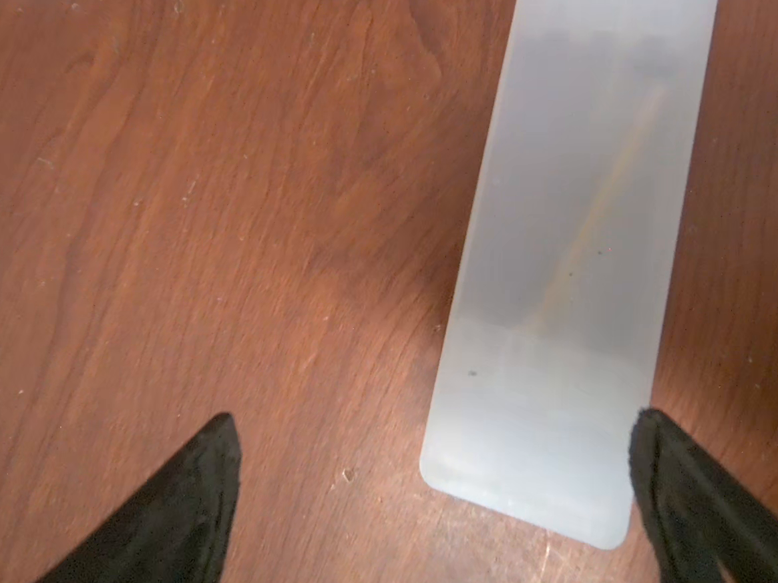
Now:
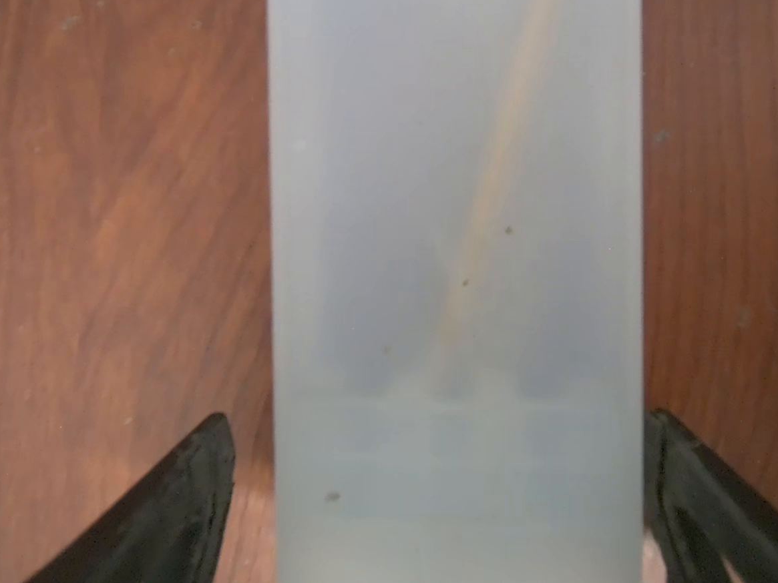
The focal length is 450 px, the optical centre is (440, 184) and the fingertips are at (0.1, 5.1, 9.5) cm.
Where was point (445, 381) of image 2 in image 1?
[547, 325]
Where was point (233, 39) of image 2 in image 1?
[446, 110]
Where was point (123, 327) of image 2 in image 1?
[337, 260]
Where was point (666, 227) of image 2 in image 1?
[686, 283]
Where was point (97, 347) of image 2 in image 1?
[318, 268]
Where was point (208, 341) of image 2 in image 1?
[388, 282]
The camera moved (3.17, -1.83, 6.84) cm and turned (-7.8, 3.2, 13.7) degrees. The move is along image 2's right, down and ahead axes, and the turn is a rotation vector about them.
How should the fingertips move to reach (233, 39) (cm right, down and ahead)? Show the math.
Same point in image 1: (446, 110)
Lens distortion: small
With the camera's turn undone = (446, 110) rotated by (7.8, -3.2, -13.7) degrees = (395, 49)
Parallax in x = 395 - 233 = 162 px
Pixels from centre = 395 - 440 = -45 px
Depth = (focal length × move right - pixels from centre × move ahead) / parallax = (450 × 3.17 - (-45) × 6.84) / 162 = (1426.5 - (-307.8)) / 162 = 1734.3 / 162 = 10.7 cm
Right of the camera ≈ -4.9 cm
Down from the camera ≈ -3.2 cm
From the fingertips = (right, down, depth) - fingertips = (-4.9, -3.2, 10.7) - (0.1, 5.1, 9.5) = (-5.0, -8.3, 1.2) cm
If I closed now, would that point be between the fingertips? no
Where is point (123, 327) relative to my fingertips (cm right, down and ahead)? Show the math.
Same point in image 1: (337, 260)
Lens distortion: small
With the camera's turn undone = (337, 260) rotated by (7.8, -3.2, -13.7) degrees = (326, 224)
Parallax in x = 326 - 123 = 203 px
Pixels from centre = 326 - 440 = -114 px
Depth = (focal length × move right - pixels from centre × move ahead) / parallax = (450 × 3.17 - (-114) × 6.84) / 203 = (1426.5 - (-779.76)) / 203 = 2206.26 / 203 = 10.9 cm
Right of the camera ≈ -7.7 cm
Down from the camera ≈ 3.3 cm
From the fingertips = (right, down, depth) - fingertips = (-7.7, 3.3, 10.9) - (0.1, 5.1, 9.5) = (-7.8, -1.8, 1.4) cm
If I closed now, would that point be between the fingertips? no
